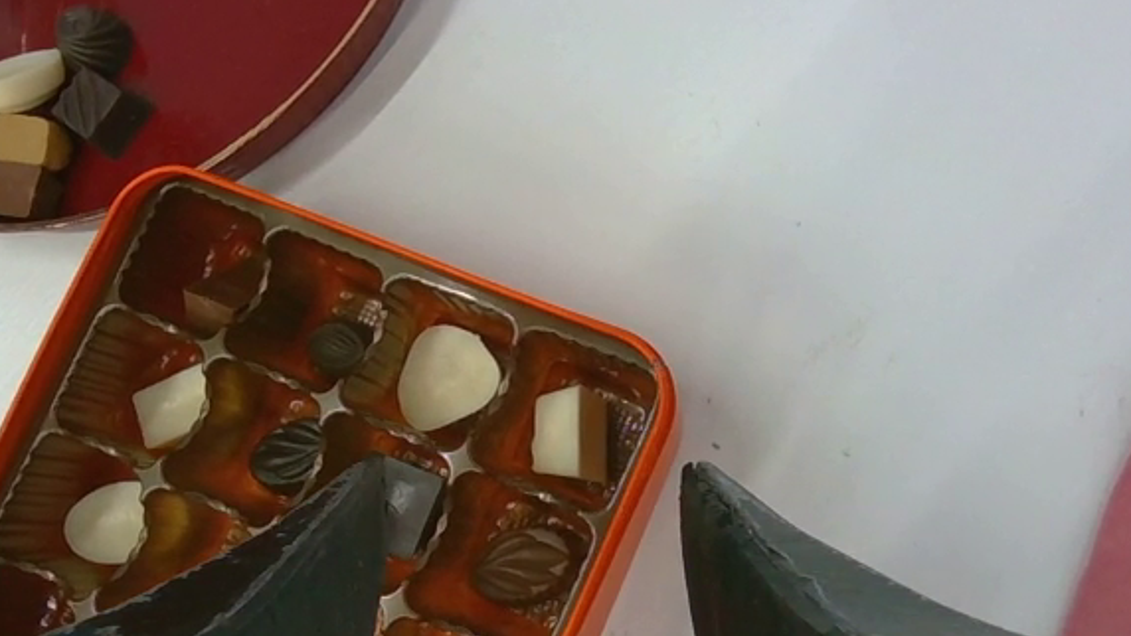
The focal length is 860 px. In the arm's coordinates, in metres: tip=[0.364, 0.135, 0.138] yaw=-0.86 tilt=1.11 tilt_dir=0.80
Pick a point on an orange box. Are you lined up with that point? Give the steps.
Orange box: at (196, 236)
Spot straight below the gripper: (595, 513)
Offset right in the image ≈ -0.128 m
Offset up in the image ≈ 0.089 m
Image right, in the arm's axes = (cos(yaw), sin(yaw)) = (cos(-0.86), sin(-0.86)) = (0.652, -0.758)
Image up, in the arm's axes = (-sin(yaw), cos(yaw)) = (0.758, 0.652)
Move = offset right * image right + offset up * image up = -0.128 * (0.652, -0.758) + 0.089 * (0.758, 0.652) = (-0.016, 0.155) m
New position = tip + move = (0.364, 0.135) + (-0.016, 0.155) = (0.348, 0.290) m
Length of the move = sqrt((-0.016)^2 + 0.155^2) = 0.156 m
Lined up (within 0.02 m)? 0.156 >= 0.02, so no
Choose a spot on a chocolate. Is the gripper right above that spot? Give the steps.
Chocolate: at (103, 113)
Spot straight below the gripper: (595, 513)
Offset right in the image ≈ -0.183 m
Offset up in the image ≈ 0.148 m
Image right, in the arm's axes = (cos(yaw), sin(yaw)) = (cos(-0.86), sin(-0.86)) = (0.652, -0.758)
Image up, in the arm's axes = (-sin(yaw), cos(yaw)) = (0.758, 0.652)
Move = offset right * image right + offset up * image up = -0.183 * (0.652, -0.758) + 0.148 * (0.758, 0.652) = (-0.007, 0.235) m
New position = tip + move = (0.364, 0.135) + (-0.007, 0.235) = (0.357, 0.370) m
Length of the move = sqrt((-0.007)^2 + 0.235^2) = 0.235 m
Lined up (within 0.02 m)? 0.235 >= 0.02, so no
